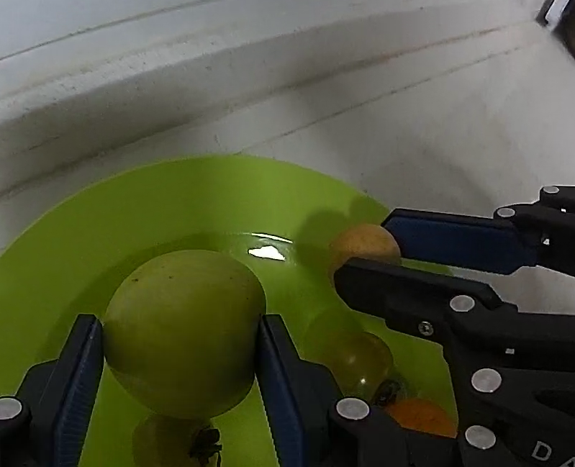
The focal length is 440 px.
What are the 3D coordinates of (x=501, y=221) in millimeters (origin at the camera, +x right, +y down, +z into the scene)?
(74, -3, 139)

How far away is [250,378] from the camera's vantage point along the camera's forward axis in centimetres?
11.3

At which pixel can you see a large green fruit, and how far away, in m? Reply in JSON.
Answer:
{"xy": [183, 329], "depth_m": 0.100}

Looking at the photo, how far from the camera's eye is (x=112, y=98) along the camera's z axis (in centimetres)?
17.5

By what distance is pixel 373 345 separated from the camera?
0.157 metres

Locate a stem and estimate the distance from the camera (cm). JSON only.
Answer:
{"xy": [209, 449], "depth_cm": 12.3}

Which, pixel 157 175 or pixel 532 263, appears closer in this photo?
pixel 532 263

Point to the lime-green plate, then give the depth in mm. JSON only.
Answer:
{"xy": [10, 300], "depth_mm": 135}

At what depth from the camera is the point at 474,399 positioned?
84 millimetres

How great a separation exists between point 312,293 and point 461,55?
0.277m

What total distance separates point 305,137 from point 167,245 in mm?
106

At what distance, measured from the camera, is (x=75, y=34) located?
15.1 centimetres

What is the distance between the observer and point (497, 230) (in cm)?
13.6

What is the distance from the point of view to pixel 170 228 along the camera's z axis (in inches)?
6.78

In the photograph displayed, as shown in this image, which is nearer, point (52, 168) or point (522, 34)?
point (52, 168)

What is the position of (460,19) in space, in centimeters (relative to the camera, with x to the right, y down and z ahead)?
(16.0, -17.7, 33.0)

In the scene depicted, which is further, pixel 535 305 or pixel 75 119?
pixel 535 305

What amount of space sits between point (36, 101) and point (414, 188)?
0.196m

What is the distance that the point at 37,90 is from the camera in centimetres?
15.3

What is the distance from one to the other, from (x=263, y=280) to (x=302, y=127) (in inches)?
3.96
